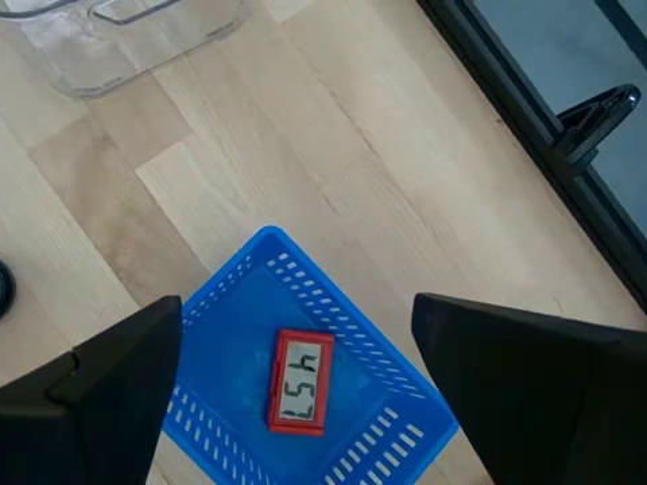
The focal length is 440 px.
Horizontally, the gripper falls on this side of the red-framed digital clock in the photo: left
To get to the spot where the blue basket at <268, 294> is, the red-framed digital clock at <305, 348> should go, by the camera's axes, 22 mm left, 32 mm up and 13 mm forward.
